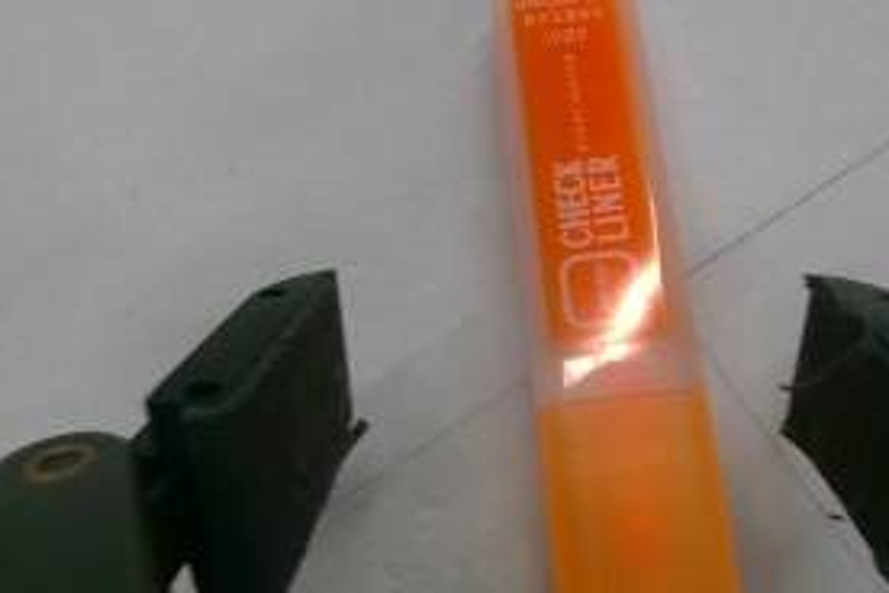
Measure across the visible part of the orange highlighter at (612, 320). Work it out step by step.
True size ≈ 2.4 cm
Endpoints: (528, 331), (688, 312)
Size in the image = √((688 − 528)² + (331 − 312)²) = 161 px
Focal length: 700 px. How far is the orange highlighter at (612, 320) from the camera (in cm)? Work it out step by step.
Distance = focal length × true size ÷ size in the image = 700 × 2.4 ÷ 161 = 10.4 cm
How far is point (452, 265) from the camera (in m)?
0.124
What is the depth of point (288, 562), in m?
0.083
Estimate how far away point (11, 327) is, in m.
0.123
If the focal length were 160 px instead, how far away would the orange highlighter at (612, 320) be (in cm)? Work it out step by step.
Distance = focal length × true size ÷ size in the image = 160 × 2.4 ÷ 161 = 2.4 cm
